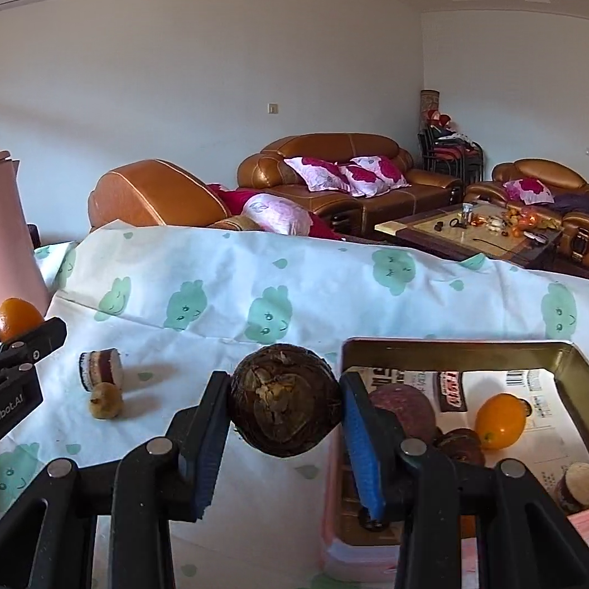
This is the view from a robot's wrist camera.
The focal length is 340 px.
Which object has the smaller footprint in reality, the round brown rough-skinned fruit at (285, 400) or the small yellow-brown round fruit at (105, 401)?

small yellow-brown round fruit

Does the small orange fruit at (500, 420) appear to the left or to the right of the round brown rough-skinned fruit at (285, 400) in the frame?

right

Using the small yellow-brown round fruit at (105, 401) as the anchor, say whether the small orange fruit at (500, 420) is right or left of it in the image.

right

